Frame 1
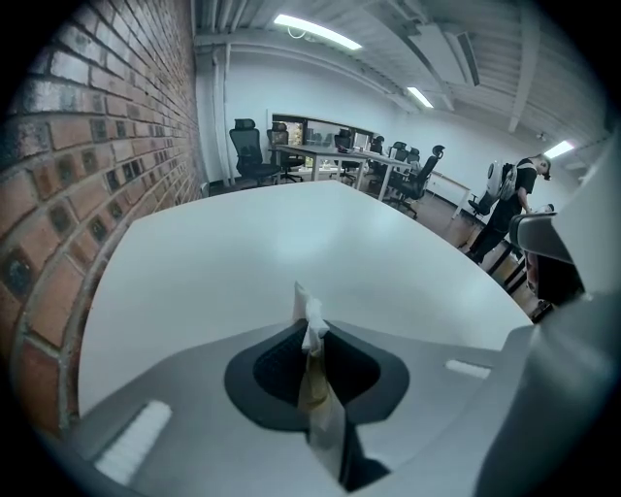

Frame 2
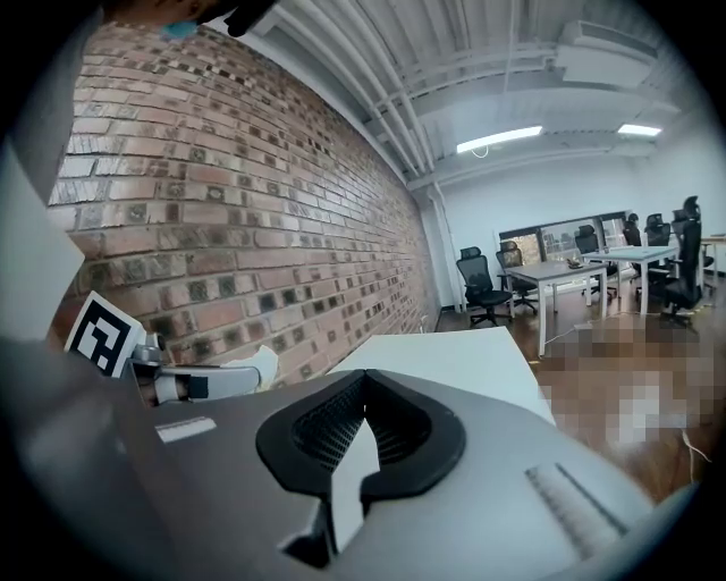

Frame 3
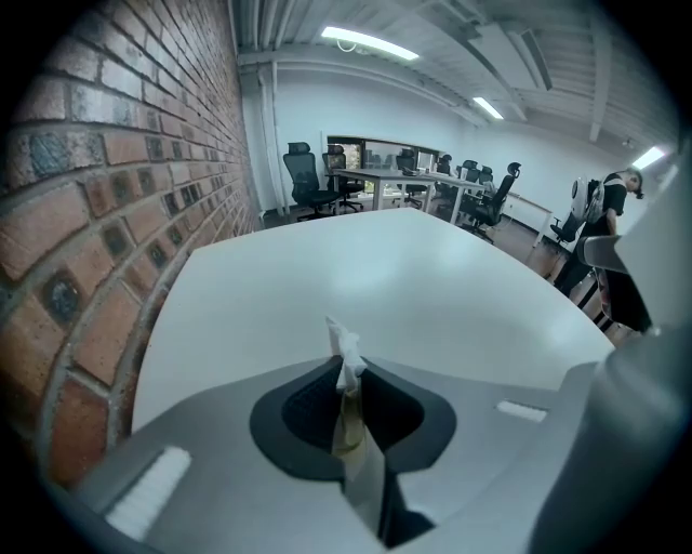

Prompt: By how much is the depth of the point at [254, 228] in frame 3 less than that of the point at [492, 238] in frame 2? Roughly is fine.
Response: 1.45 m

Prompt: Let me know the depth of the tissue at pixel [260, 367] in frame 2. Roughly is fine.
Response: around 0.16 m

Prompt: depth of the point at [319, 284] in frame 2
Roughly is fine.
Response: around 0.62 m

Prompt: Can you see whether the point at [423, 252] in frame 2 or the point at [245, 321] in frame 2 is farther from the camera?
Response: the point at [423, 252] in frame 2

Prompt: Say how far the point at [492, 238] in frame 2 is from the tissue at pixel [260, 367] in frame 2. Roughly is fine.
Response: around 3.76 m

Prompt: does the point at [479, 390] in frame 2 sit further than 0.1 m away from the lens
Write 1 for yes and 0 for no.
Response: 1

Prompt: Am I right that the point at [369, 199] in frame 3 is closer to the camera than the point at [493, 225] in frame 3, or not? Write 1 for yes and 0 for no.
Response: 0

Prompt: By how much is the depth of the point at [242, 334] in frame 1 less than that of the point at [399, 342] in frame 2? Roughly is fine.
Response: 0.59 m

